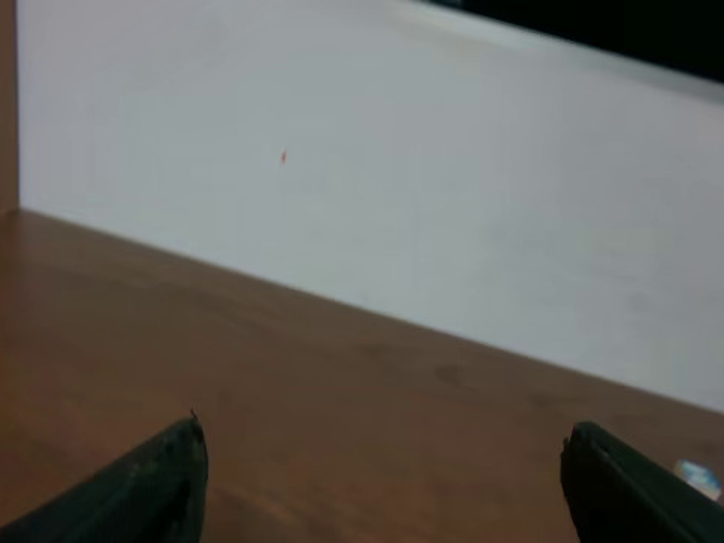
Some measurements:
Relative to the camera, point (x=109, y=386) sits at a depth of 0.417 meters.
The 3D distance between point (x=92, y=220) and point (x=64, y=47) comes to 0.218 meters.
The depth of point (x=622, y=187) is 0.539 meters.
Seen from the camera, point (x=326, y=30) lies at a depth of 0.546 meters.
Comparing point (x=432, y=456) and point (x=92, y=220), the smaller distance from the camera belongs to point (x=432, y=456).
Given point (x=214, y=454) and point (x=64, y=47), the farther one from the lens is point (x=64, y=47).
Point (x=432, y=456) lies at a distance from point (x=622, y=187) of about 0.366 meters.
